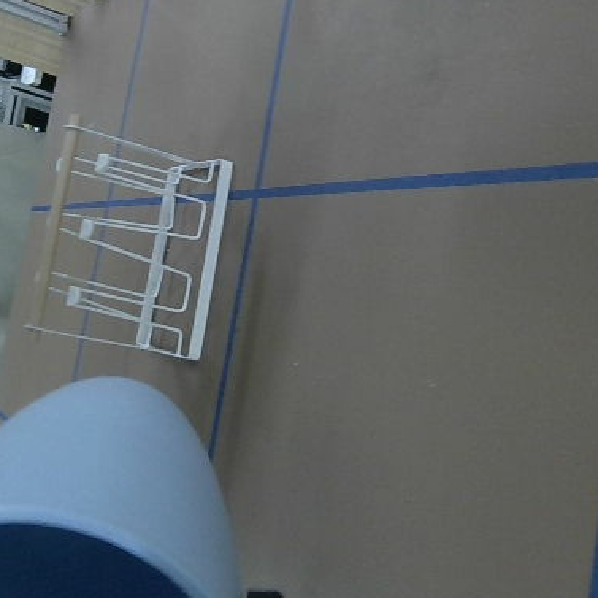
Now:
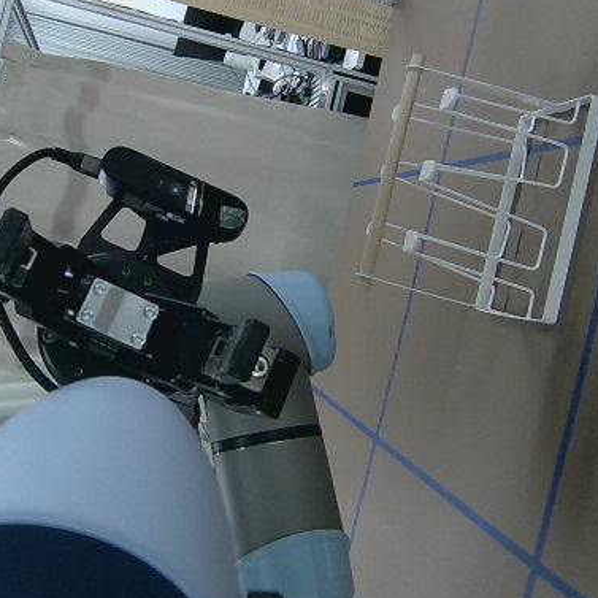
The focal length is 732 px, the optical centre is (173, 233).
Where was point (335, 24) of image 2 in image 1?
[11, 41]
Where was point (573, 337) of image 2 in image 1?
[212, 372]
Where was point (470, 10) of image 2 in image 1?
[129, 55]
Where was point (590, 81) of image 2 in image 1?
[222, 143]
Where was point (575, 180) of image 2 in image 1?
[211, 232]
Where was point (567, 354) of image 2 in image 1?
[207, 387]
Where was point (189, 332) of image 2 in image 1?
moved
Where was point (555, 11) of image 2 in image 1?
[196, 74]
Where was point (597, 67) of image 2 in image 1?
[226, 133]
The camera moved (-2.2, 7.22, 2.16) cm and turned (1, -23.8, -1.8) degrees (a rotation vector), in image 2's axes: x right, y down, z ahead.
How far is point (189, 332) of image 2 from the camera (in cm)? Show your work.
Same point in image 1: it moved, so can't triangulate
Estimated depth: about 31.0 cm
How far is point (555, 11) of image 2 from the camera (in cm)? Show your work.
Same point in image 1: (196, 74)
Lens distortion: small
Corrected for the turn = (196, 74) rotated by (-1, 23.8, 1.8) degrees = (529, 77)
Disparity in y = 77 - 11 = 66 px
Pixels from centre = 77 - 233 = -156 px
Depth = (focal length * move down - pixels from centre * move ahead) / disparity = (732 * 7.22 - (-156) * 2.16) / 66 = (5285.04 - (-336.96)) / 66 = 5622 / 66 = 85.2 cm
